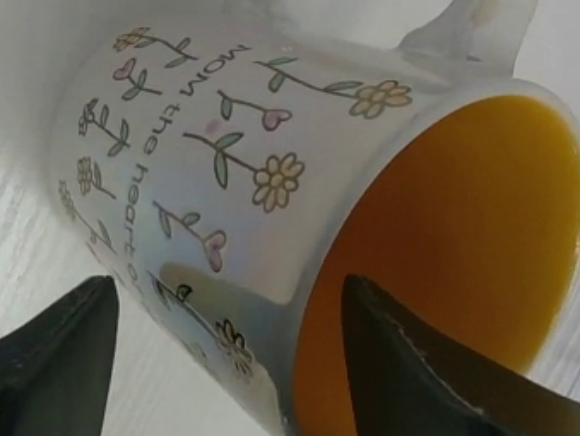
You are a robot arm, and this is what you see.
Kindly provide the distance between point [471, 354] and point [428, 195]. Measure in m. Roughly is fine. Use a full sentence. The real-world distance between point [471, 354] and point [428, 195] is approximately 0.08 m.
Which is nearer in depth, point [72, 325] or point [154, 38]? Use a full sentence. Measured from the camera, the closer of point [72, 325] and point [154, 38] is point [72, 325].
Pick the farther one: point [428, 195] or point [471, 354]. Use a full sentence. Measured from the camera, the farther of point [428, 195] and point [471, 354] is point [428, 195].
